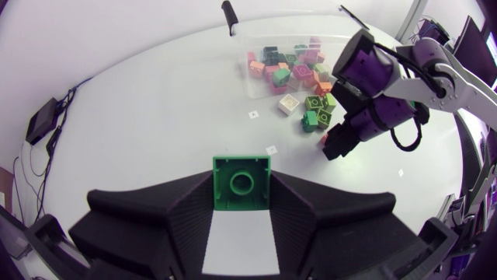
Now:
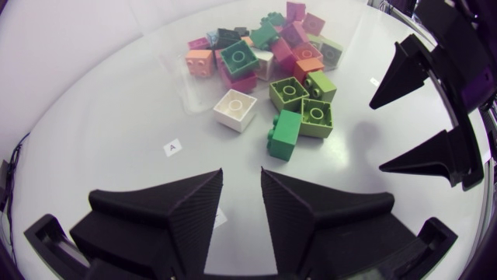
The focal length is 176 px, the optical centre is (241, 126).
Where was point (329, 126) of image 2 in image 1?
[328, 124]
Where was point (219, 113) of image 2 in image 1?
[281, 104]
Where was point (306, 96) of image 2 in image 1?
[321, 107]
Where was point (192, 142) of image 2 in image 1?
[264, 114]
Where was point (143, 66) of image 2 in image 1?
[227, 57]
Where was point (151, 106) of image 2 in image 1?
[239, 88]
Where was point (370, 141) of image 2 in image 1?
hidden
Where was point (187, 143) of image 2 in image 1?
[261, 114]
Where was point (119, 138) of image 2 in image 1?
[216, 102]
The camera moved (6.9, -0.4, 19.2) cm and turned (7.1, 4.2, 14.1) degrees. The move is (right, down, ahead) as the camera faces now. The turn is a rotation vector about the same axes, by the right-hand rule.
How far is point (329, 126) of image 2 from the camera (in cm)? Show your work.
Same point in image 1: (328, 124)
Lens distortion: too large to triangulate
Depth by eye ≈ 14.7 cm
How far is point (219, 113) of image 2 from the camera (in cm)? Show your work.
Same point in image 1: (281, 104)
Lens distortion: small
Without the rotation = (281, 104) rotated by (-7.1, -4.2, -14.1) degrees = (264, 119)
Disparity in x = 264 - 219 = 45 px
Pixels from centre = 264 - 241 = 23 px
Depth = (focal length · move right - pixels from centre · move ahead) / disparity = (176 · 6.9 - 23 · 19.2) / 45 = (1214.4 - 441.6) / 45 = 772.8 / 45 = 17.2 cm
